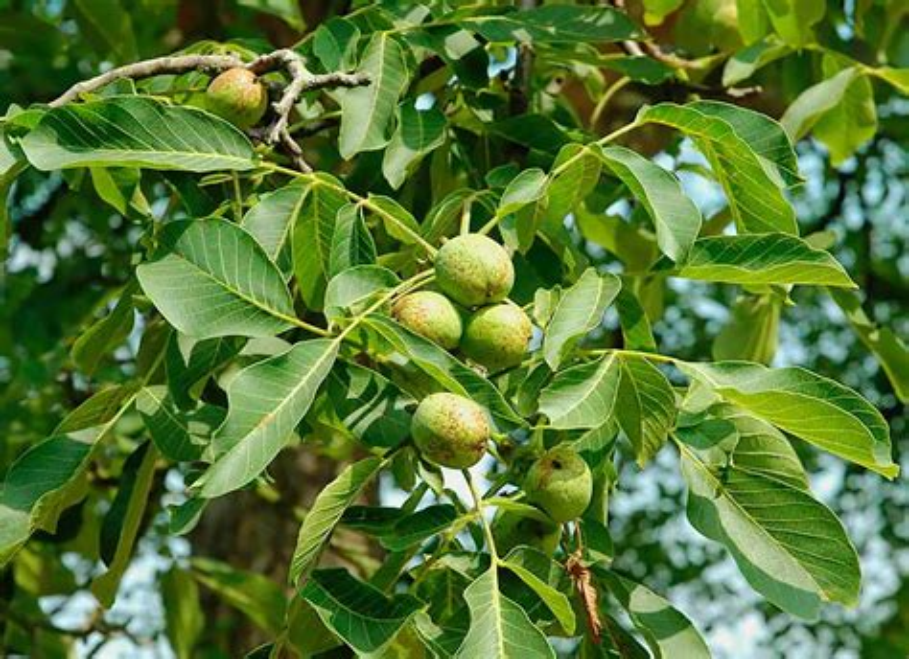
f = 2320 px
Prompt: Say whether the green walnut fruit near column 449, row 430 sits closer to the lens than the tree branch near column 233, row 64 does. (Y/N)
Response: Y

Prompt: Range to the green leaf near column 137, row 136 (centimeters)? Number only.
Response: 134.7

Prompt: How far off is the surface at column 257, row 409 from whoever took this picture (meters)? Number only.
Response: 1.268

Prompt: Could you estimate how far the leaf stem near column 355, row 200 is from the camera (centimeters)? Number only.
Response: 143.9

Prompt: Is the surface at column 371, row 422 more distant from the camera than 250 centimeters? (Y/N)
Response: N

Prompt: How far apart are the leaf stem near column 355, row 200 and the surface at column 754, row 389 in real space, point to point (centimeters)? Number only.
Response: 28.9

